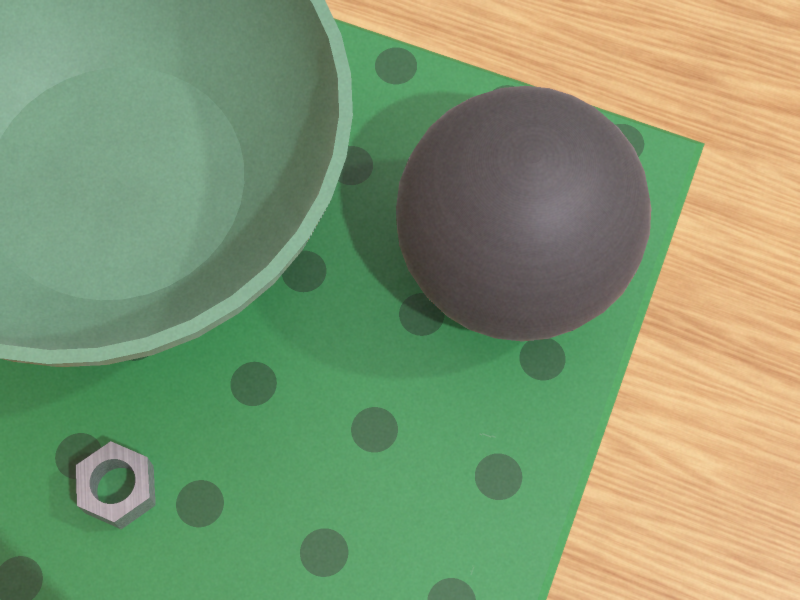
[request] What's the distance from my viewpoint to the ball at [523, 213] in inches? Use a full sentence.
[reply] The camera sees the ball at [523, 213] at a depth of 10.9 inches.
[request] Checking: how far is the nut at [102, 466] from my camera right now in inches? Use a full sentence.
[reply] The camera is separated from the nut at [102, 466] by 12.1 inches.
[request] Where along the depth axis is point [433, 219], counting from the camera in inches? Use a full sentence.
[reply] Along the camera's viewing axis, point [433, 219] is 11.2 inches out.
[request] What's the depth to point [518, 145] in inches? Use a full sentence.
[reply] The range from the camera to point [518, 145] is 11.0 inches.
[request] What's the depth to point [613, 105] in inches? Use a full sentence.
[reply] Point [613, 105] appears at a camera distance of 44.2 inches.
